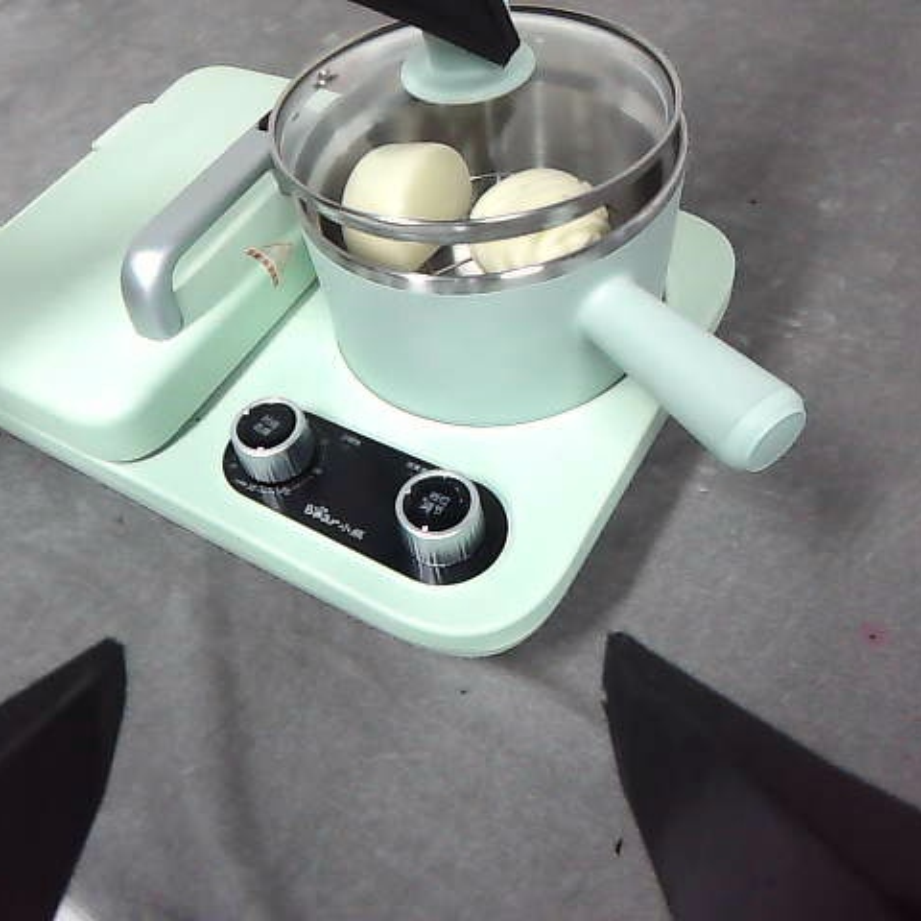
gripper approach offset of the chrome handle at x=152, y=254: 27.9 cm
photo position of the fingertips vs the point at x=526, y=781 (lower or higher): higher
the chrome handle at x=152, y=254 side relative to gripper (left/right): left
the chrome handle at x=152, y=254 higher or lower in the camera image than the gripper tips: higher
